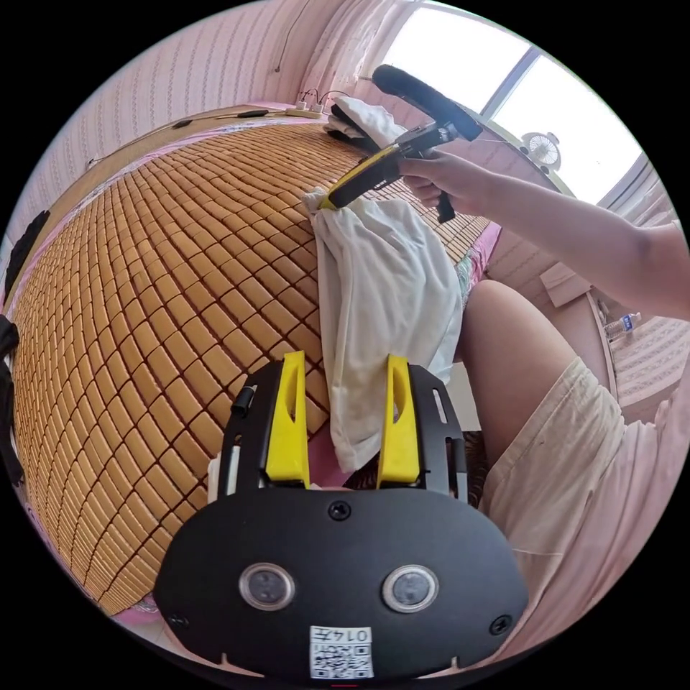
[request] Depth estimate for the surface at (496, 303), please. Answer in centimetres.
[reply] ~27.5 centimetres
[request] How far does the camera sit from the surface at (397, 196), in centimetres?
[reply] ~34.0 centimetres
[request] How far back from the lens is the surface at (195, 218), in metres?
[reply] ~0.197 metres
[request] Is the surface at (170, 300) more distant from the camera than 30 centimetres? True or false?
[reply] False
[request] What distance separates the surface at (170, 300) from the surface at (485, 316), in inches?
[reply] ~16.4 inches
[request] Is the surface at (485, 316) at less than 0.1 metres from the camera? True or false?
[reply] False
